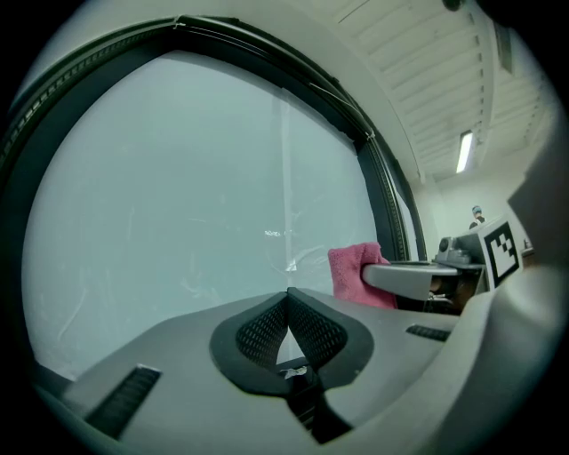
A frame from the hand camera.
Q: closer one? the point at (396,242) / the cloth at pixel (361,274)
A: cloth at pixel (361,274)
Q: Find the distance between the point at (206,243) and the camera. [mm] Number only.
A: 142
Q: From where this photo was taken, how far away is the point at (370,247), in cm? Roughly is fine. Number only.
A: 15
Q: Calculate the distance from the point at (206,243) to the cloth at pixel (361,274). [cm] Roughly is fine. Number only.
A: 19
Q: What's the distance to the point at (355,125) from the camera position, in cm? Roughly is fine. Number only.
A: 45
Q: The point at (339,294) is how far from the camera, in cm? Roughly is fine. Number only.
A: 15
